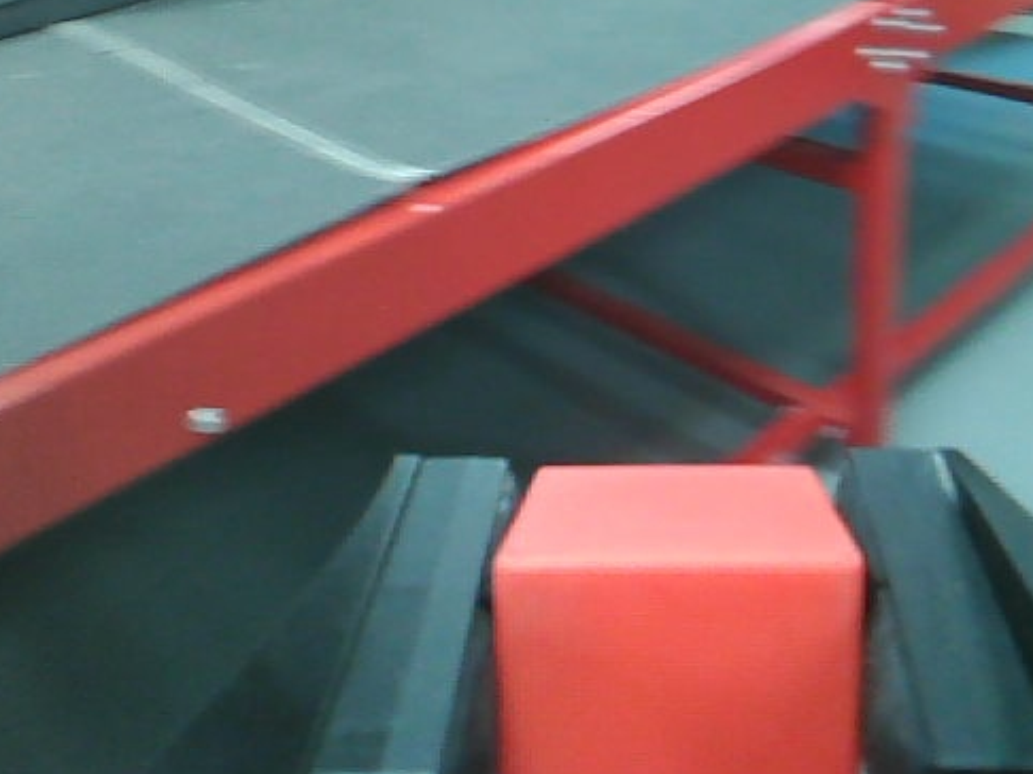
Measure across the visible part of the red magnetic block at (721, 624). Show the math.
Physical size ≈ 3.4 cm
Edges: (496, 624), (861, 624)
Size in pixels = 861 − 496 = 365 px
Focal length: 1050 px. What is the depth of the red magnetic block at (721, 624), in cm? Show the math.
Distance = focal length × physical size / size in pixels = 1050 × 3.4 / 365 = 9.8 cm
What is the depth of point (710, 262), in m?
2.17
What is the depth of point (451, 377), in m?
1.88
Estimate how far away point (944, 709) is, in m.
0.08
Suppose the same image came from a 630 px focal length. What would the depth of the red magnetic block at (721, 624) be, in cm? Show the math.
Distance = focal length × physical size / size in pixels = 630 × 3.4 / 365 = 5.9 cm
